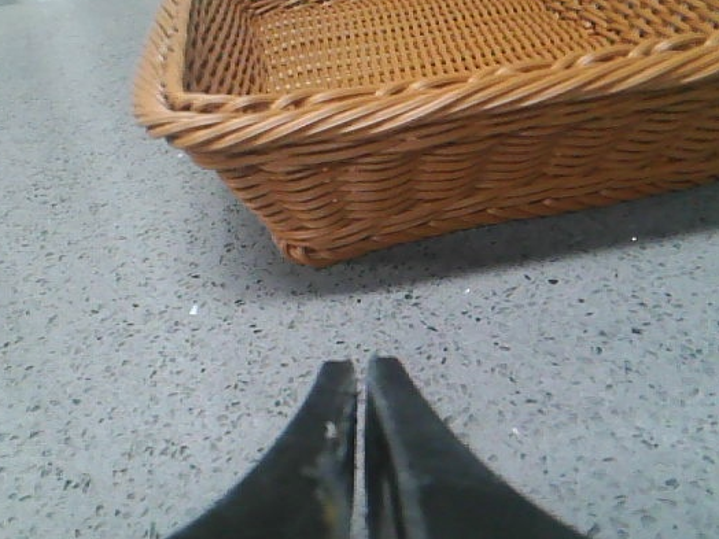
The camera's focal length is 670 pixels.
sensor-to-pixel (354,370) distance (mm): 106
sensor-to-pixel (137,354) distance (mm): 199
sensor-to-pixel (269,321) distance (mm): 205
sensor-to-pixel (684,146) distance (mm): 212
